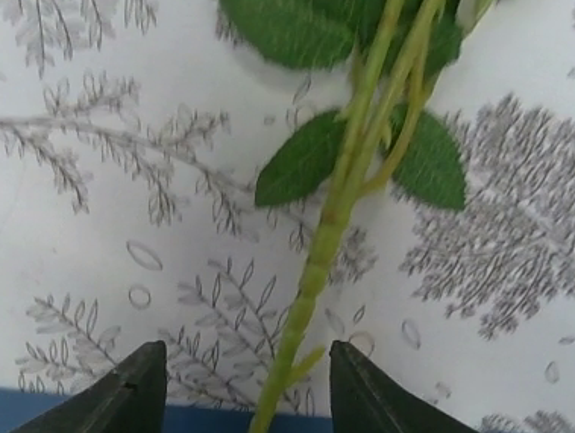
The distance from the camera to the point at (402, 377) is sixteen centimetres.
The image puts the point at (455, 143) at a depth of sixteen centimetres.
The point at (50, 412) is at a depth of nine centimetres.
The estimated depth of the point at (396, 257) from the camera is sixteen centimetres.
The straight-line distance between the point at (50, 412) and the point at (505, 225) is twelve centimetres.
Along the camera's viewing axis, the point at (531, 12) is seventeen centimetres out.
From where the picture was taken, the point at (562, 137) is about seventeen centimetres away.
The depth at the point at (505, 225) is sixteen centimetres.
